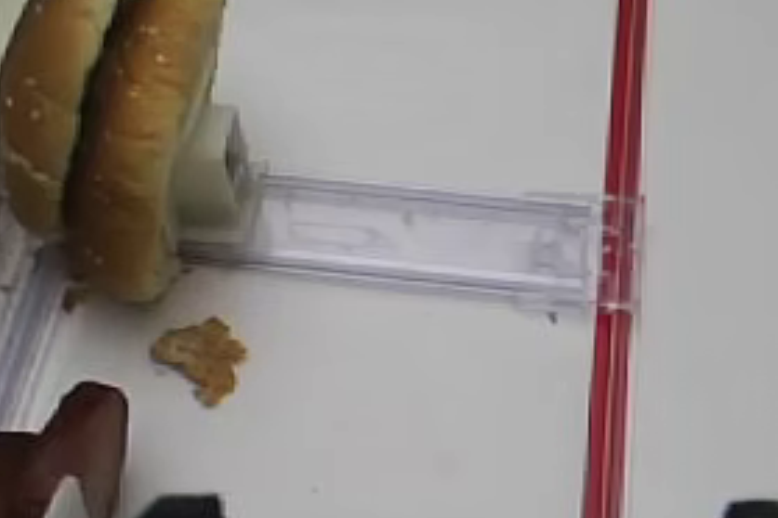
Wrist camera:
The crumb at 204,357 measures 2.4cm across.
